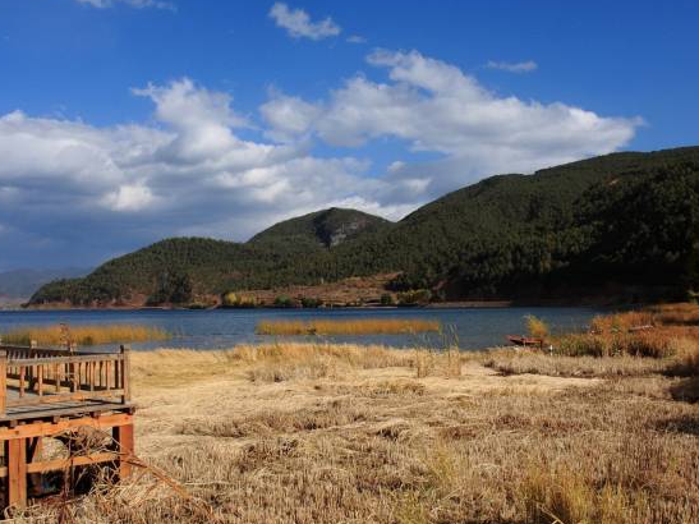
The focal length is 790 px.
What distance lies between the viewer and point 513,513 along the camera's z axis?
8.31m

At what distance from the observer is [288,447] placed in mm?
12000

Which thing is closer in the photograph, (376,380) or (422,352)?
(376,380)

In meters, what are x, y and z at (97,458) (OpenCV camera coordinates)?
(-3.23, 2.52, 10.19)

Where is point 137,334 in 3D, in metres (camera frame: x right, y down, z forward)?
(-13.54, 4.61, 50.54)

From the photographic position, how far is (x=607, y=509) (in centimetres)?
773

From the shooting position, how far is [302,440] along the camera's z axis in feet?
40.8

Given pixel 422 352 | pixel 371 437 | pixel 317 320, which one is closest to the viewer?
pixel 371 437

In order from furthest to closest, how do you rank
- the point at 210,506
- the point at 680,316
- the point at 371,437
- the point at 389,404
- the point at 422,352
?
the point at 680,316
the point at 422,352
the point at 389,404
the point at 371,437
the point at 210,506

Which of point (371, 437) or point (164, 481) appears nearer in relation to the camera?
point (164, 481)

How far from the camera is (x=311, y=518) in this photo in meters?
8.37

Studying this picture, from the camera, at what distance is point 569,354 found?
27.6 meters

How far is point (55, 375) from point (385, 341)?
3328 cm

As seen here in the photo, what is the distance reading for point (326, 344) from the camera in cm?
3074

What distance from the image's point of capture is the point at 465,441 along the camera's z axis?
12139 mm

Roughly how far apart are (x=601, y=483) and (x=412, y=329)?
3936 centimetres

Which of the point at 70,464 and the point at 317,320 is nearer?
the point at 70,464

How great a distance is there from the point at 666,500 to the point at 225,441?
7383mm

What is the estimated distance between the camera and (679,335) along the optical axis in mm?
27755

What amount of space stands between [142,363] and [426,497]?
21.2 meters

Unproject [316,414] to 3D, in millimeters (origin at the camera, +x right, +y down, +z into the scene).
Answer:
(-642, 2951, 15298)

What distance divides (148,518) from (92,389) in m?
2.99

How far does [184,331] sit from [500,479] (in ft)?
181
